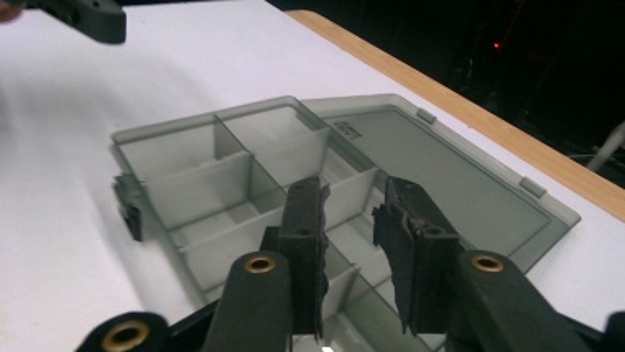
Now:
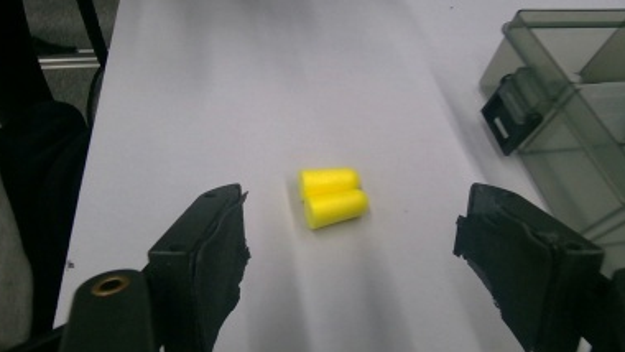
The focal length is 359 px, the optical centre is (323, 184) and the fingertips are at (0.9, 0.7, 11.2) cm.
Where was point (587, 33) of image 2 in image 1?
[191, 133]
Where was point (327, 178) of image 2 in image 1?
out of view
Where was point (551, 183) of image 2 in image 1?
[176, 255]
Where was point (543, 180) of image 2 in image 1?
[172, 254]
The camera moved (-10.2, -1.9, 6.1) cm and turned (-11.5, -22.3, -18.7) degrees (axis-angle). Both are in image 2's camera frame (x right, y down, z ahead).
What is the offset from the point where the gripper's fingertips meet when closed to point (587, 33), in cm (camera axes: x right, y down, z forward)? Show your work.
Same point in image 1: (191, 133)
Lens distortion: small
Without the rotation = (191, 133) rotated by (11.5, 22.3, 18.7) degrees = (366, 44)
Disparity in x = 366 - 587 = -221 px
Pixels from centre = 366 - 323 = 43 px
Depth = (focal length · move right - pixels from centre · move ahead) / disparity = (359 · (-10.2) - 43 · 6.1) / (-221) = (-3661.8 - 262.3) / (-221) = -3924.1 / (-221) = 17.8 cm
Right of the camera ≈ 13.3 cm
Down from the camera ≈ -7.5 cm
Offset = (right, down, depth) - fingertips = (13.3, -7.5, 17.8) - (0.9, 0.7, 11.2) = (12.4, -8.2, 6.6) cm
Between the fingers? no
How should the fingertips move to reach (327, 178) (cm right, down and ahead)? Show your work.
Same point in image 1: out of view, so can't triangulate
Depth by eye ≈ 13.9 cm
Right of the camera = (x - centre x) · depth / focal length = (327 - 323) · 13.9 / 359 = 0.2 cm
Down from the camera = (y - centre y) · depth / focal length = (178 - 184) · 13.9 / 359 = -0.2 cm
Offset = (right, down, depth) - fingertips = (0.2, -0.2, 13.9) - (0.9, 0.7, 11.2) = (-0.7, -0.9, 2.7) cm
Between the fingers? no
